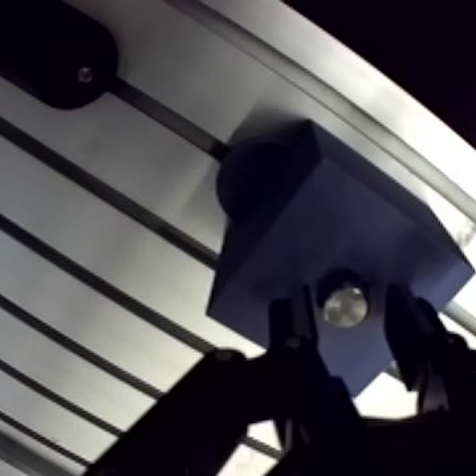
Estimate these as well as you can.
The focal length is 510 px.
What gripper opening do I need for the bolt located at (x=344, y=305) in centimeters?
roughly 1.7 cm
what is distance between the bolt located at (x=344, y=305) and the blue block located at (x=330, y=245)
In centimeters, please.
~2.2 cm
